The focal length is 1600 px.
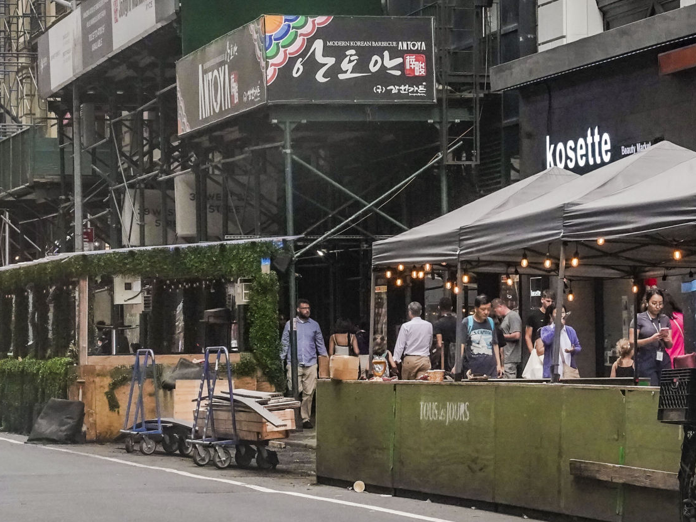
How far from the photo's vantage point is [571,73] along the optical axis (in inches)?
884

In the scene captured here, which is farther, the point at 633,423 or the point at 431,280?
the point at 431,280

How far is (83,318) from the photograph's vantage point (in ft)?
76.0

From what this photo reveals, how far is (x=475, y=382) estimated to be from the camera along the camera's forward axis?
13701mm

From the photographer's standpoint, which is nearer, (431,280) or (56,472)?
(56,472)

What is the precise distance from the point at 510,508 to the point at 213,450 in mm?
6099

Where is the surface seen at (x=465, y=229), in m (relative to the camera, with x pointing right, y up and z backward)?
(1.20, 0.32, -16.22)

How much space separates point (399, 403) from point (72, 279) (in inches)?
408

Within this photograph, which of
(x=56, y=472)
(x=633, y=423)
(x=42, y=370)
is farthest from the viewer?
(x=42, y=370)

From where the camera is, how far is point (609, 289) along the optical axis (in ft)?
75.2

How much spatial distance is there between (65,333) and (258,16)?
22.5 ft

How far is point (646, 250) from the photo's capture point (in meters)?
16.6

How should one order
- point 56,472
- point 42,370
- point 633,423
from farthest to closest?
point 42,370 → point 56,472 → point 633,423

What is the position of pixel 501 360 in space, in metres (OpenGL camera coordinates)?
(2.03, -1.32, -21.06)

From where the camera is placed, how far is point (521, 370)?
2157cm

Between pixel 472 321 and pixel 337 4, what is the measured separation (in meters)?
9.98

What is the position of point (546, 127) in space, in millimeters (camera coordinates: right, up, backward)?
(2887, 1949, -23180)

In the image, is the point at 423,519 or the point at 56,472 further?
the point at 56,472

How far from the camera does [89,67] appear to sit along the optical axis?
108ft

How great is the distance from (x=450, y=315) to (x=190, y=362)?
363 centimetres

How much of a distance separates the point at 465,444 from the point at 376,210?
11694mm

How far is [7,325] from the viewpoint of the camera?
27.7 m

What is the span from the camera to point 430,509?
13454 millimetres
